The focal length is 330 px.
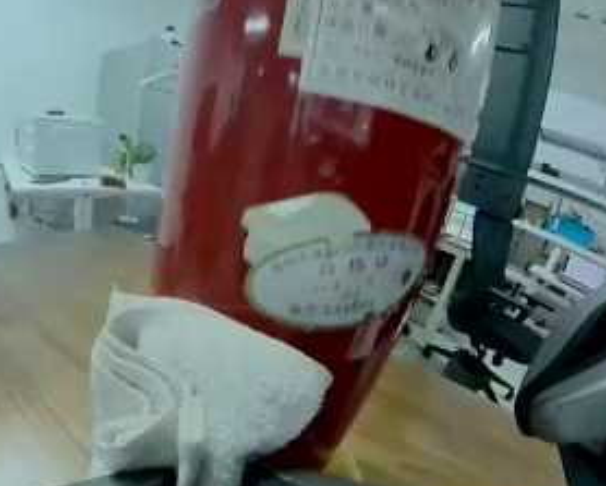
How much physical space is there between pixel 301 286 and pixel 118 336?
5.9cm

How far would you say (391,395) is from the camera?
1.351 feet

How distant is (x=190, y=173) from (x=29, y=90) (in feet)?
7.73

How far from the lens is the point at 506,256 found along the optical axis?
2.03m

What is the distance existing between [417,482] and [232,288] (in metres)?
0.31

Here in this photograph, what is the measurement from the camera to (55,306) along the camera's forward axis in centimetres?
35.9

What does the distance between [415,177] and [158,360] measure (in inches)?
3.70

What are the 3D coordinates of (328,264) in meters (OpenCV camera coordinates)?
(0.008, 0.006, 0.100)

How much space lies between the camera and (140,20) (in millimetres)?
1949

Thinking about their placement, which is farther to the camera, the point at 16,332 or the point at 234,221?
the point at 16,332

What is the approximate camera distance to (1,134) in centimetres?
146.2

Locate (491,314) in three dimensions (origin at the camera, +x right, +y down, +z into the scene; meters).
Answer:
(1.078, 0.370, 1.824)

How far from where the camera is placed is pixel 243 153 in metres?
0.10

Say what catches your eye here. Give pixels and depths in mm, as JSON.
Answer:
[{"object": "cloth", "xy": [216, 389], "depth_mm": 86}]

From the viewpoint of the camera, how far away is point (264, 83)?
0.295ft

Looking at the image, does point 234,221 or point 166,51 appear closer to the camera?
point 234,221

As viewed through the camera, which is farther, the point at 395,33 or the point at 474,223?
the point at 474,223

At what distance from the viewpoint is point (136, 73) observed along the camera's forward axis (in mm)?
1602
